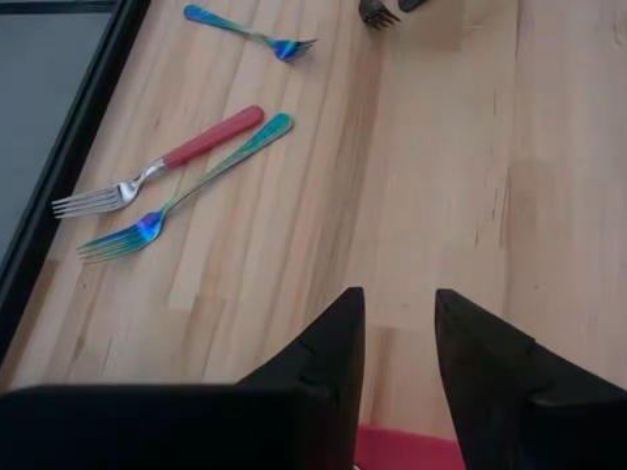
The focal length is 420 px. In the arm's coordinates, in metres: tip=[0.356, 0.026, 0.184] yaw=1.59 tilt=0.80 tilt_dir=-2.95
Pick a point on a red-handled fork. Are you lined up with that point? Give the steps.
Red-handled fork: at (105, 200)
Going straight down, the gripper lands at: (440, 387)
Gap right in the picture ≈ -0.281 m
Gap up in the picture ≈ 0.159 m
Picture right, in the arm's axes = (cos(yaw), sin(yaw)) = (cos(1.59), sin(1.59)) = (-0.019, 1.000)
Picture up, in the arm's axes = (-sin(yaw), cos(yaw)) = (-1.000, -0.019)
Move = gap right × picture right + gap up × picture up = -0.281 × (-0.019, 1.000) + 0.159 × (-1.000, -0.019) = (-0.154, -0.284) m
Goal = tip + move = (0.356, 0.026) + (-0.154, -0.284) = (0.202, -0.258) m
Length of the move = √((-0.154)² + (-0.284)²) = 0.323 m
Lined up (within 0.02 m)? 0.323 ≥ 0.02, so no
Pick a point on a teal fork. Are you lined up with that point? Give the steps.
Teal fork: at (131, 239)
Going straight down, the gripper lands at: (440, 387)
Gap right in the picture ≈ -0.248 m
Gap up in the picture ≈ 0.121 m
Picture right, in the arm's axes = (cos(yaw), sin(yaw)) = (cos(1.59), sin(1.59)) = (-0.019, 1.000)
Picture up, in the arm's axes = (-sin(yaw), cos(yaw)) = (-1.000, -0.019)
Move = gap right × picture right + gap up × picture up = -0.248 × (-0.019, 1.000) + 0.121 × (-1.000, -0.019) = (-0.116, -0.250) m
Goal = tip + move = (0.356, 0.026) + (-0.116, -0.250) = (0.240, -0.224) m
Length of the move = √((-0.116)² + (-0.250)²) = 0.276 m
Lined up (within 0.02 m)? 0.276 ≥ 0.02, so no
